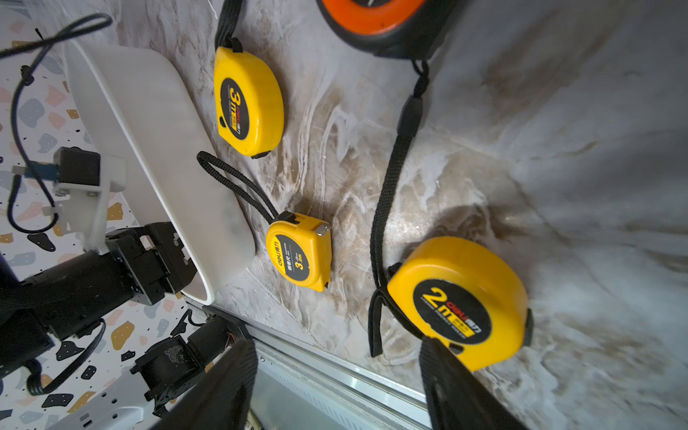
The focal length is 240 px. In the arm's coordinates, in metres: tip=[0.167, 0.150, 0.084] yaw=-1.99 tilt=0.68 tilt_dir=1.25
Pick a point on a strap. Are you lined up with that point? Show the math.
Strap: at (412, 112)
Where the gripper would land if lowered straight down: (398, 278)
Gap right in the picture ≈ -0.013 m, after correcting for the viewing angle (in raw pixels, the point is right of the landing spot)
Gap up in the picture ≈ 0.073 m
Picture right, in the arm's axes = (cos(yaw), sin(yaw)) = (cos(-1.99), sin(-1.99)) = (-0.407, -0.913)
Picture up, in the arm's axes = (-sin(yaw), cos(yaw)) = (0.913, -0.407)
Move = gap right × picture right + gap up × picture up = -0.013 × (-0.407, -0.913) + 0.073 × (0.913, -0.407) = (0.072, -0.018) m
Target = tip + move = (0.167, 0.150) + (0.072, -0.018) = (0.239, 0.132) m
Distance to move = √(0.072² + (-0.018)²) = 0.074 m
Lined up (within 0.02 m)? 0.074 ≥ 0.02, so no
